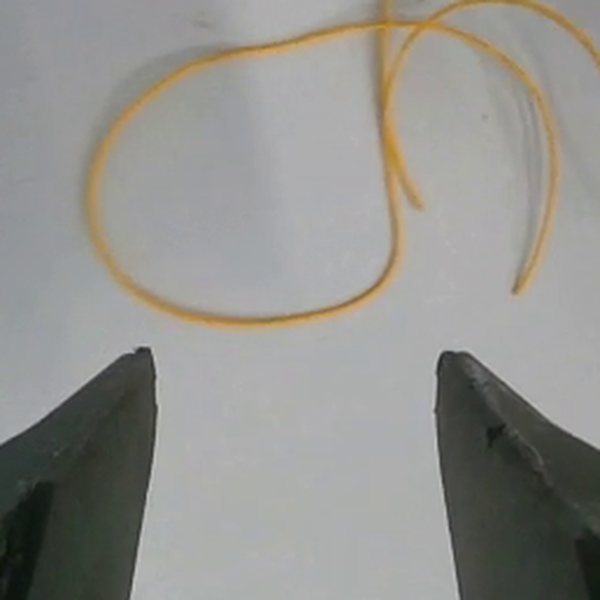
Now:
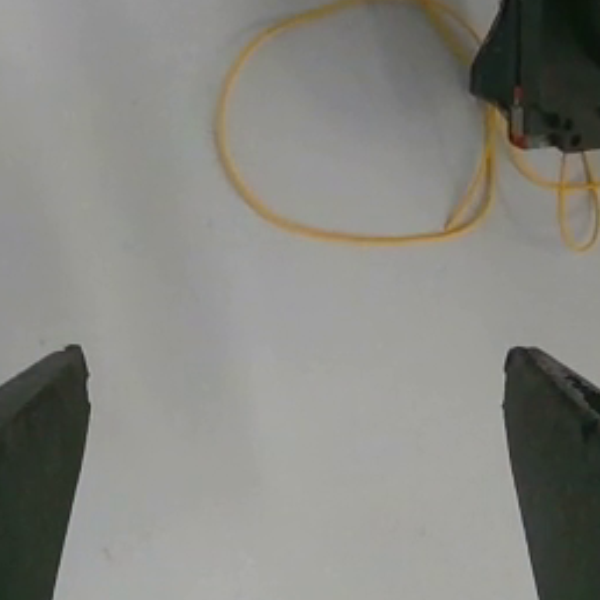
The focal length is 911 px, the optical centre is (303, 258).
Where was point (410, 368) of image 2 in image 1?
[283, 444]
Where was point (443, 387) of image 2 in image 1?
[322, 461]
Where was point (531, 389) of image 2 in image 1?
on the gripper
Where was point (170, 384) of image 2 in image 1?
out of view
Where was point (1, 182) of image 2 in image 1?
out of view
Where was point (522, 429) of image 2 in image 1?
on the gripper
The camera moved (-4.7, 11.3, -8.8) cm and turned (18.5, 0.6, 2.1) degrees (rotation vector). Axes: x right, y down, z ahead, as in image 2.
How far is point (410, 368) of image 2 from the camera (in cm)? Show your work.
Same point in image 1: (283, 444)
Lens distortion: small
Without the rotation = (283, 444) rotated by (-18.5, -0.6, -2.1) degrees = (284, 786)
Disparity in y = 786 - 368 = 418 px
Pixels from centre = 786 - 258 = 528 px
Depth = (focal length * move down - pixels from centre * move ahead) / disparity = (911 * 11.3 - 528 * (-8.8)) / 418 = (10294.3 - (-4646.4)) / 418 = 14940.7 / 418 = 35.7 cm
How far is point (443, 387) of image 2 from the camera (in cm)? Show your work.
Same point in image 1: (322, 461)
Lens distortion: small
Without the rotation = (322, 461) rotated by (-18.5, -0.6, -2.1) degrees = (329, 806)
Disparity in y = 806 - 387 = 419 px
Pixels from centre = 806 - 258 = 548 px
Depth = (focal length * move down - pixels from centre * move ahead) / disparity = (911 * 11.3 - 548 * (-8.8)) / 419 = (10294.3 - (-4822.4)) / 419 = 15116.7 / 419 = 36.1 cm
